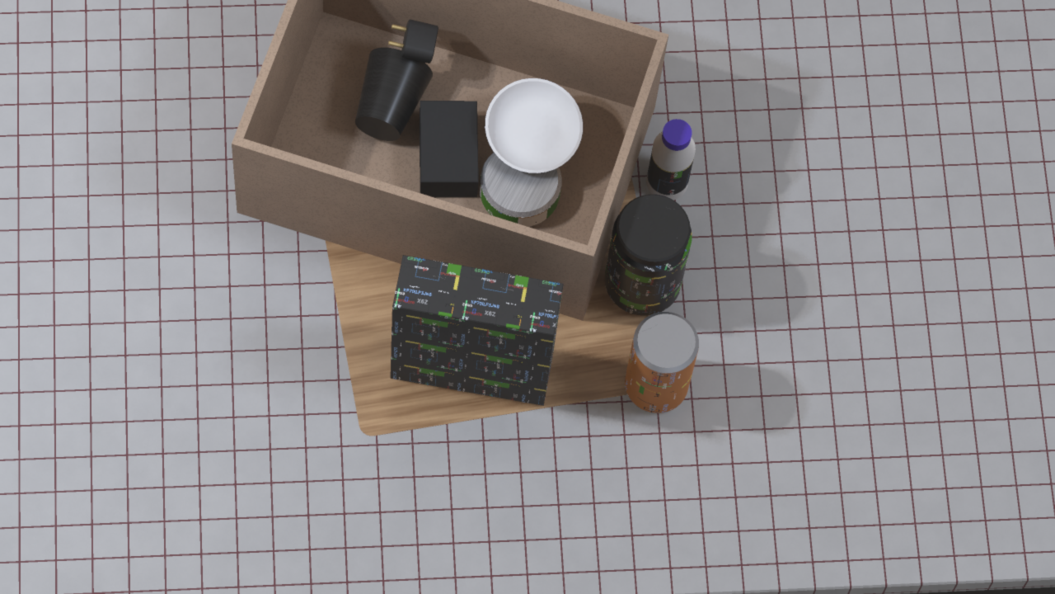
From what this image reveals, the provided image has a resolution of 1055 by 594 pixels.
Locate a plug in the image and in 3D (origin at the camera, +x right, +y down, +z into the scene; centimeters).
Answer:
(417, 40), at (-11.5, -26.6, 349.2)

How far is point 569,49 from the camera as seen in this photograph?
137.90 inches

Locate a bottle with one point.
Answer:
[671,160]

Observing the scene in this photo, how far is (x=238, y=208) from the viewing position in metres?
3.50

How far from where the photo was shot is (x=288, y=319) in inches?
136.54

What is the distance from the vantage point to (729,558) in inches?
133.53

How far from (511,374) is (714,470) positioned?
0.771 feet

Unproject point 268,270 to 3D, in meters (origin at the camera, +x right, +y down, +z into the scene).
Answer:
(-0.270, -0.028, 3.488)

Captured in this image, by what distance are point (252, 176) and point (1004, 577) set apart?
2.836 feet

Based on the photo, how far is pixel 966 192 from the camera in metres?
3.56

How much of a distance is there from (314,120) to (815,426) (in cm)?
62.1

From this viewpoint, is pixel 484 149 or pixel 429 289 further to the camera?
pixel 484 149

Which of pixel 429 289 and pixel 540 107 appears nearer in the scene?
pixel 429 289

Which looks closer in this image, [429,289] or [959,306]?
[429,289]

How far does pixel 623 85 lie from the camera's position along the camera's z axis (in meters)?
3.54

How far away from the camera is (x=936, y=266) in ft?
11.57

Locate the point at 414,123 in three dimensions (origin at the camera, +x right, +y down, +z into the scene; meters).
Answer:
(-0.119, -0.184, 3.557)

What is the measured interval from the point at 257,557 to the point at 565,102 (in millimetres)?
577

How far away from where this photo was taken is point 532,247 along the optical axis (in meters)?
3.35
